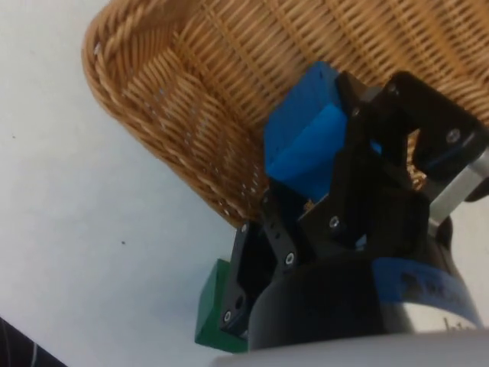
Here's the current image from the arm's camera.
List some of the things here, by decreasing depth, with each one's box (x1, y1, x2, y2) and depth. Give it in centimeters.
- green block: [195, 259, 248, 353]; 36.6 cm
- wicker basket: [83, 0, 489, 226]; 27.9 cm

